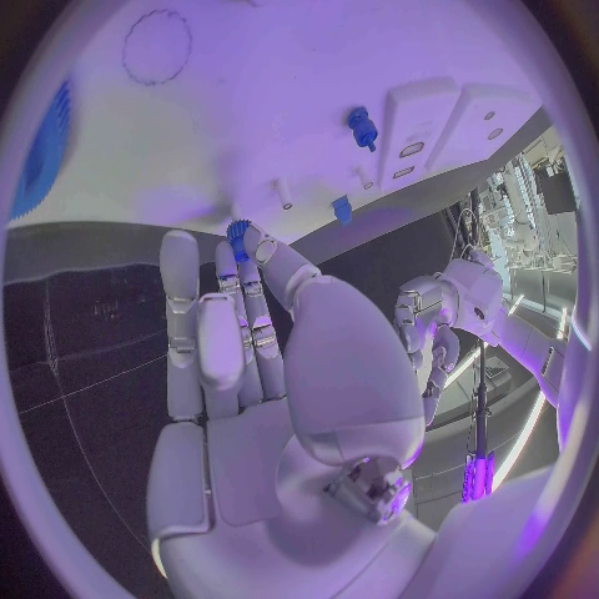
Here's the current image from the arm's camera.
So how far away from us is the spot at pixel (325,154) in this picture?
4.2 in

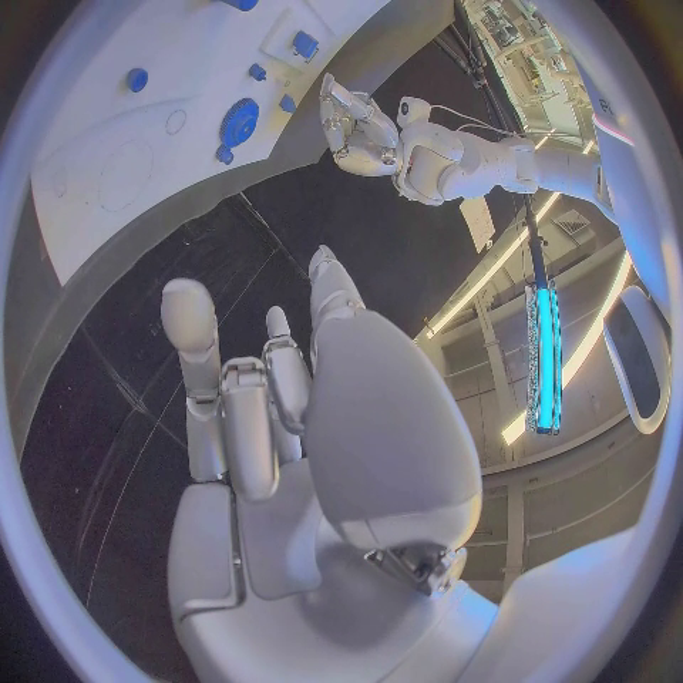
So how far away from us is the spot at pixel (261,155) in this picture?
11.9 in

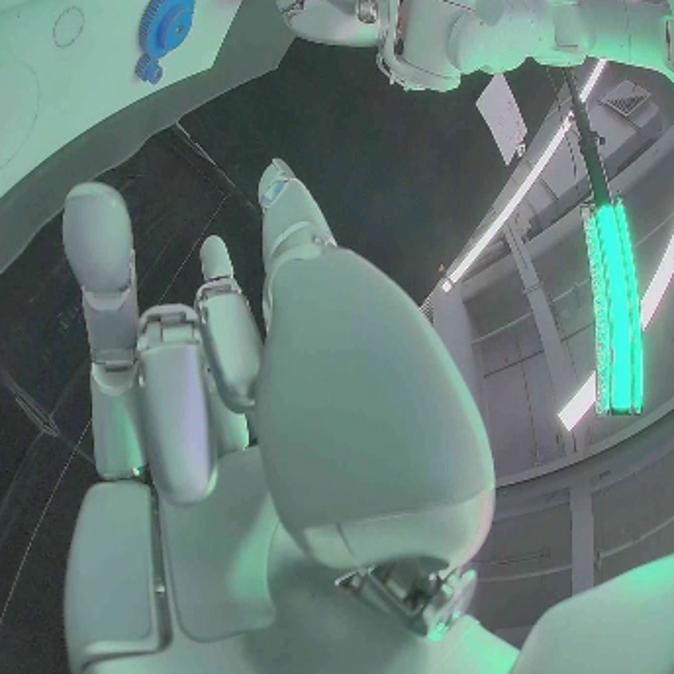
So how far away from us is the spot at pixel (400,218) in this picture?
42.9 in

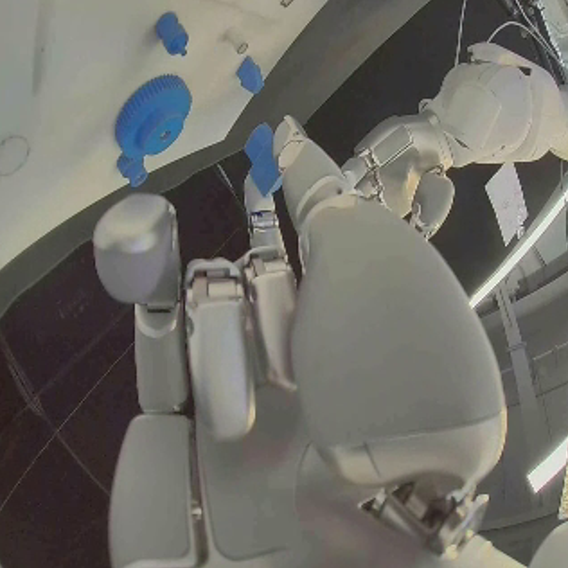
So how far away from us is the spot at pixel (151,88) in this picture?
4.9 in

